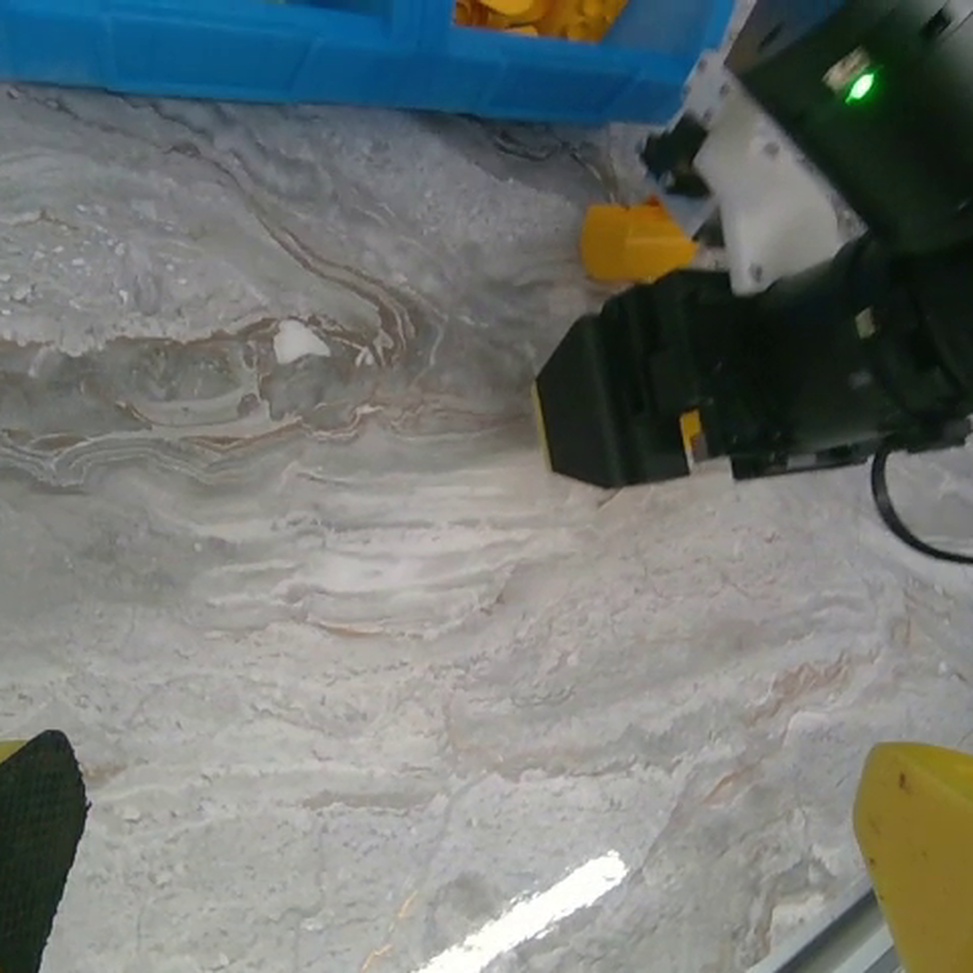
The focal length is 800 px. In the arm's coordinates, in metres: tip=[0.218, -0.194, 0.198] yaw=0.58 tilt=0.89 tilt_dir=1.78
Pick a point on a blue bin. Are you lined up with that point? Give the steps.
Blue bin: pixel (333, 51)
Spot straight below the gripper: (226, 789)
Offset right in the picture ≈ 0.005 m
Offset up in the picture ≈ 0.259 m
Picture right, in the arm's axes = (cos(yaw), sin(yaw)) = (cos(0.58), sin(0.58)) = (0.836, 0.548)
Picture up, in the arm's axes = (-sin(yaw), cos(yaw)) = (-0.548, 0.836)
Move = offset right × picture right + offset up × picture up = 0.005 × (0.836, 0.548) + 0.259 × (-0.548, 0.836) = (-0.138, 0.219) m
Target = tip + move = (0.218, -0.194) + (-0.138, 0.219) = (0.080, 0.025) m
Distance to move = √((-0.138)² + 0.219²) = 0.259 m
Lined up (within 0.02 m)? 0.259 ≥ 0.02, so no
